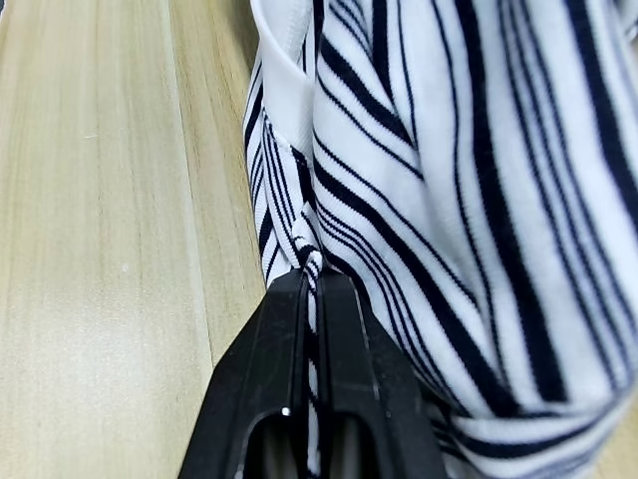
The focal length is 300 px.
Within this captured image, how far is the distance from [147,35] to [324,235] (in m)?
0.146

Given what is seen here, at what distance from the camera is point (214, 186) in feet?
0.390

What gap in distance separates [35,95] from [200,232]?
12.3 cm

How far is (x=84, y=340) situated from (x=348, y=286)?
9.7 cm

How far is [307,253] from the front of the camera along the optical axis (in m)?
0.095

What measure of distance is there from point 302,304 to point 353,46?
0.211 feet

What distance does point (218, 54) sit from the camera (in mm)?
140

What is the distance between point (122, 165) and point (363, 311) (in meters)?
0.120

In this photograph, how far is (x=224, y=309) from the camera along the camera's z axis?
103mm

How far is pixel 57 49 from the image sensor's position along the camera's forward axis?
155mm

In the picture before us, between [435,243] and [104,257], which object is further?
[104,257]

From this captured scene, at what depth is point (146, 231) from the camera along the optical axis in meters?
0.117

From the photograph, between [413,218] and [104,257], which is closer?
[413,218]

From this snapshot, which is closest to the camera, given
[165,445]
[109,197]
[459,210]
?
[459,210]

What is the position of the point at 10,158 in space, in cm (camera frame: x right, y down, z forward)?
(-14.0, -4.5, 13.5)

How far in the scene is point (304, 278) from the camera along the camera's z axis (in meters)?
0.089

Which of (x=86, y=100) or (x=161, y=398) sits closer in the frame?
(x=161, y=398)

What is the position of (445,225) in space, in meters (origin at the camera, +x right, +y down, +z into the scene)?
(0.027, -0.007, 0.066)

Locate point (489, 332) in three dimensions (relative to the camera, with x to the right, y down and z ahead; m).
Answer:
(0.034, 0.015, 0.060)

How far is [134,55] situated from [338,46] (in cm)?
12.7

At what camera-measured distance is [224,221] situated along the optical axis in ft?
0.372

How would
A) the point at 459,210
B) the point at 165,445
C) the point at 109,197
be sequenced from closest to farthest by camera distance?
the point at 459,210 → the point at 165,445 → the point at 109,197

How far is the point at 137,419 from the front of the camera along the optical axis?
9.6cm
